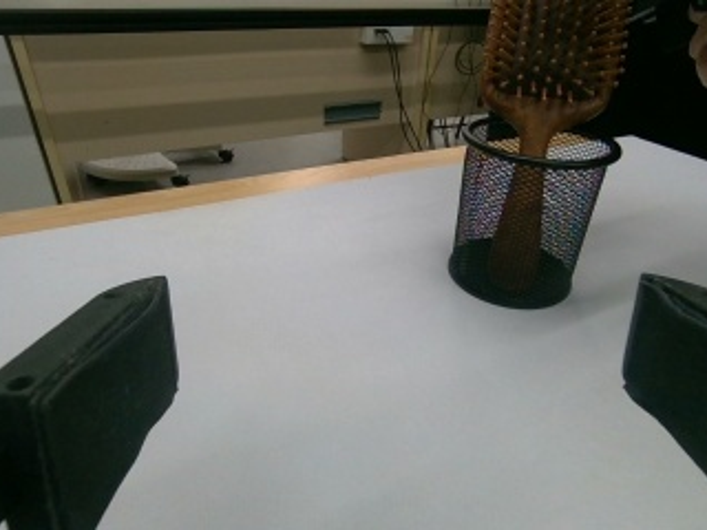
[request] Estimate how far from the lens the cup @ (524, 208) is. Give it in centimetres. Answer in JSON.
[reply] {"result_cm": 27.0}
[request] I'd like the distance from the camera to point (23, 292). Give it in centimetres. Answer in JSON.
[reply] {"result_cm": 29.5}
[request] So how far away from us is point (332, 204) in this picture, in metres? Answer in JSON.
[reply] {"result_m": 0.424}
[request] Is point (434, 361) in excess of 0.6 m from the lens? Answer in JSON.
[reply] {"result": false}
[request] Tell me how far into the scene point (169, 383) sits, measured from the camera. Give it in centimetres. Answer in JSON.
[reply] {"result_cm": 8.7}
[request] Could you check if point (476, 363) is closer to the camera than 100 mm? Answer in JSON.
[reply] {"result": false}
